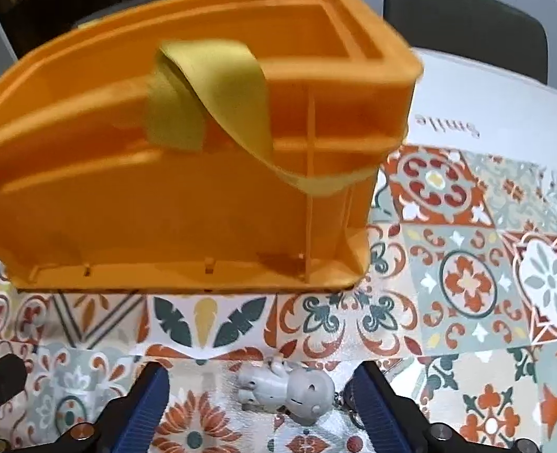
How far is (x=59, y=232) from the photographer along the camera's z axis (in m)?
0.169

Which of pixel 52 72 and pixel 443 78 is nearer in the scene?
pixel 52 72

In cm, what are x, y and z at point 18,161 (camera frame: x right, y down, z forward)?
(-11.6, -3.6, 11.0)

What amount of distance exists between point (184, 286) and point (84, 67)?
8.95 inches

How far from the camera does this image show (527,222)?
0.234 m

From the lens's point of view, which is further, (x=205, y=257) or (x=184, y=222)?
(x=205, y=257)

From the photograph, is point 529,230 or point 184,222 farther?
point 529,230

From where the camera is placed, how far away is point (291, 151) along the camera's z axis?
112mm

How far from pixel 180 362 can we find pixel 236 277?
0.064m

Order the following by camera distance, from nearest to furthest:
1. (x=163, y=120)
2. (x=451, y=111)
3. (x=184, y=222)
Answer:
(x=163, y=120)
(x=184, y=222)
(x=451, y=111)

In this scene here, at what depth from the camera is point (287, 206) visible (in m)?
0.152

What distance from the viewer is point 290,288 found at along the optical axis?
0.191m

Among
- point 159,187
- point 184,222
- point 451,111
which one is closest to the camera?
point 159,187

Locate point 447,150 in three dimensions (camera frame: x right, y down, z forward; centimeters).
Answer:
(16.9, -8.3, 29.0)

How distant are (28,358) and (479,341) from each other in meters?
0.329

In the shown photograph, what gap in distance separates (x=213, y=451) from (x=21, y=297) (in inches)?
8.37

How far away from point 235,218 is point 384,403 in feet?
0.365

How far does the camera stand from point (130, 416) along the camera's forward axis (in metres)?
0.073

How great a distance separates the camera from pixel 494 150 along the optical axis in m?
0.295

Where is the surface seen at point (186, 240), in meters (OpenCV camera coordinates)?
(-0.052, 0.007, 0.181)

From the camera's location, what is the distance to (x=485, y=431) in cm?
13.9

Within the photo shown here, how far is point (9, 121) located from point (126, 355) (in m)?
0.222

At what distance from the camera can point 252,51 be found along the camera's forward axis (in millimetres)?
242
